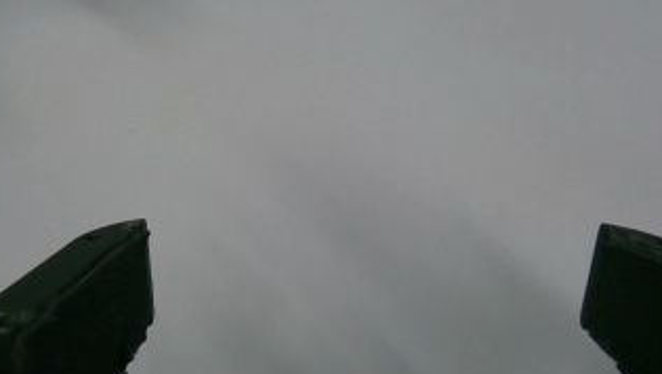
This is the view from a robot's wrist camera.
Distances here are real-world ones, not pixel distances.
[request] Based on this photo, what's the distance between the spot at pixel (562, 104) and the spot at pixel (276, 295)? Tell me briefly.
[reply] About 0.152 meters apart.
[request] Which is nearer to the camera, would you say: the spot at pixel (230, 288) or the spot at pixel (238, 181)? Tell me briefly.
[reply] the spot at pixel (230, 288)
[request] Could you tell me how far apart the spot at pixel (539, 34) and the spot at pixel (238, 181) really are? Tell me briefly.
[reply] Roughly 0.173 meters in a straight line.
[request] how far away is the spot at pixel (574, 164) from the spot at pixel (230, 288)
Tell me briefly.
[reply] About 0.142 meters.
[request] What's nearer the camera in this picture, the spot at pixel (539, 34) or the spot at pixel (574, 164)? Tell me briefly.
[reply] Going with the spot at pixel (574, 164).
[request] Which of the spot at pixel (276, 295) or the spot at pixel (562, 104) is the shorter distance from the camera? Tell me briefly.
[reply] The spot at pixel (276, 295) is nearer.
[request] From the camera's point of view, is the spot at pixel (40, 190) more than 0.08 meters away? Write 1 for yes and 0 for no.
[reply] 1
